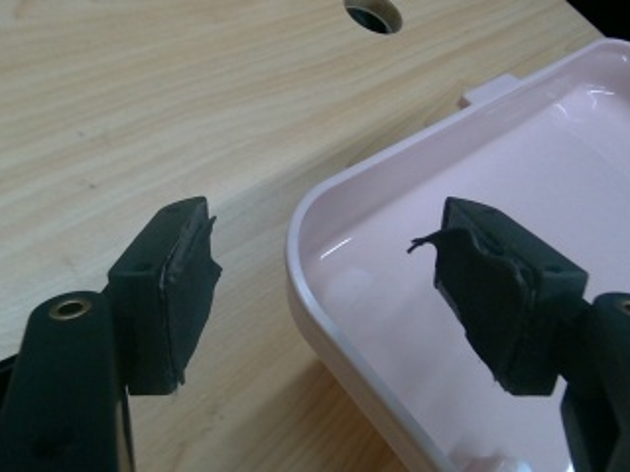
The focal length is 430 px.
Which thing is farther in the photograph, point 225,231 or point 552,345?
point 225,231

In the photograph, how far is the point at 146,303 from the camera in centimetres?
7.4

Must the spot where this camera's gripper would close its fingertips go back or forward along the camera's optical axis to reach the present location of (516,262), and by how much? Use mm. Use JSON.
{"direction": "back", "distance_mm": 31}

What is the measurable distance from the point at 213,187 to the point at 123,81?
0.257 feet

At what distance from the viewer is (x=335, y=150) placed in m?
0.253

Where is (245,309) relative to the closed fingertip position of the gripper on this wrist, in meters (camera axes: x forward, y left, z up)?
(0.079, 0.036, -0.026)

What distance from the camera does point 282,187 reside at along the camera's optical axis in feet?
0.750

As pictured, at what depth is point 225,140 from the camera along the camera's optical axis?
0.230 meters

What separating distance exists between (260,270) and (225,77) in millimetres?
122

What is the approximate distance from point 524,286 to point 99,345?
0.239ft

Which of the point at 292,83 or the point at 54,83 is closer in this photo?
the point at 54,83

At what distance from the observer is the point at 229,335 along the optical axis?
0.185m

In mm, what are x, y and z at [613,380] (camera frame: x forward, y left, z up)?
(63, -43, -21)

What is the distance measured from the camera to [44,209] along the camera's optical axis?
181 mm

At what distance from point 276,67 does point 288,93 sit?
21 millimetres

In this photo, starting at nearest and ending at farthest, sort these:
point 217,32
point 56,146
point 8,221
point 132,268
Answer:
point 132,268 < point 8,221 < point 56,146 < point 217,32

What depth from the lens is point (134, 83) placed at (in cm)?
22.5

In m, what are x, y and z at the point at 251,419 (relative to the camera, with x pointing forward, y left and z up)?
(0.173, 0.026, -0.075)

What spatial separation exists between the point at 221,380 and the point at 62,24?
20.9 cm

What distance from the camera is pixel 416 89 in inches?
11.96

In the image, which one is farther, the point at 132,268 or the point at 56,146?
the point at 56,146

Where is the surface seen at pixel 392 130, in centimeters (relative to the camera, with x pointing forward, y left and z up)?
(27.7, -4.9, 6.8)

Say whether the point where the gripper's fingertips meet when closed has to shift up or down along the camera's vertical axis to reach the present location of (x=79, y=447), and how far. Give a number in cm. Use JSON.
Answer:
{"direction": "down", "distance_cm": 1.7}

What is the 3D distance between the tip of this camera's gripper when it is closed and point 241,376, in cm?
9.1

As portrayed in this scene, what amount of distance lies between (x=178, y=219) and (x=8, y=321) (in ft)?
0.374

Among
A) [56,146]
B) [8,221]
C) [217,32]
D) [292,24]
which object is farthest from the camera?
[292,24]

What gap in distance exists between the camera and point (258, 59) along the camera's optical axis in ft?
0.868
